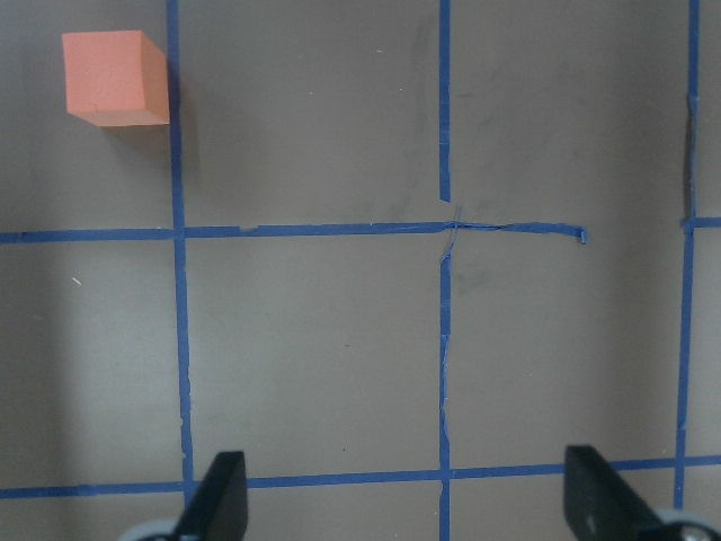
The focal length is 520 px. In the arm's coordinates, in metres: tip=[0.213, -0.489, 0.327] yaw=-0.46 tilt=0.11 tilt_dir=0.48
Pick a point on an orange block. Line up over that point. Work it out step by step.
Orange block: at (116, 70)
Going straight down, the gripper lands at: (356, 328)
Error right in the image ≈ -0.184 m
Error up in the image ≈ 0.214 m
Image right, in the arm's axes = (cos(yaw), sin(yaw)) = (cos(-0.46), sin(-0.46)) = (0.896, -0.444)
Image up, in the arm's axes = (-sin(yaw), cos(yaw)) = (0.444, 0.896)
Move = error right × image right + error up × image up = -0.184 × (0.896, -0.444) + 0.214 × (0.444, 0.896) = (-0.070, 0.273) m
Goal = tip + move = (0.213, -0.489) + (-0.070, 0.273) = (0.143, -0.216) m
Length of the move = √((-0.070)² + 0.273²) = 0.282 m
Lined up before moving (within 0.02 m)? 0.282 ≥ 0.02, so no
